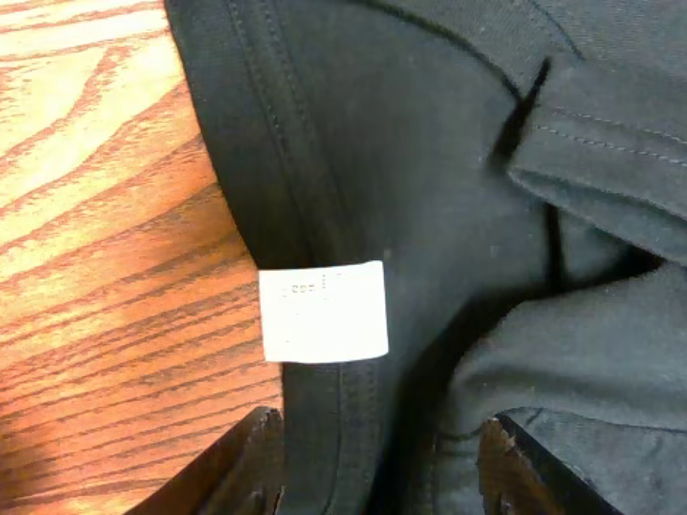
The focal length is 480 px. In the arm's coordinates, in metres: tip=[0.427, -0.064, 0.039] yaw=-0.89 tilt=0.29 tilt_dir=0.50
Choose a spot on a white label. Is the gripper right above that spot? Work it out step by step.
White label: pixel (324, 310)
Where the gripper would land: (375, 362)
Error right in the picture ≈ -0.014 m
Error up in the picture ≈ 0.016 m
Picture right, in the arm's axes = (cos(yaw), sin(yaw)) = (cos(-0.89), sin(-0.89)) = (0.629, -0.777)
Picture up, in the arm's axes = (-sin(yaw), cos(yaw)) = (0.777, 0.629)
Move = error right · picture right + error up · picture up = -0.014 · (0.629, -0.777) + 0.016 · (0.777, 0.629) = (0.004, 0.021) m
Target = tip + move = (0.427, -0.064) + (0.004, 0.021) = (0.431, -0.043) m
Length of the move = √(0.004² + 0.021²) = 0.021 m
Lined up (within 0.02 m)? 0.021 ≥ 0.02, so no
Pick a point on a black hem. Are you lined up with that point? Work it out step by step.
Black hem: pixel (342, 425)
Where the gripper would land: (375, 362)
Error right in the picture ≈ -0.010 m
Error up in the picture ≈ -0.019 m
Picture right, in the arm's axes = (cos(yaw), sin(yaw)) = (cos(-0.89), sin(-0.89)) = (0.629, -0.777)
Picture up, in the arm's axes = (-sin(yaw), cos(yaw)) = (0.777, 0.629)
Move = error right · picture right + error up · picture up = -0.010 · (0.629, -0.777) + (-0.019) · (0.777, 0.629) = (-0.021, -0.004) m
Target = tip + move = (0.427, -0.064) + (-0.021, -0.004) = (0.406, -0.068) m
Length of the move = √((-0.021)² + (-0.004)²) = 0.021 m
Lined up (within 0.02 m)? 0.021 ≥ 0.02, so no
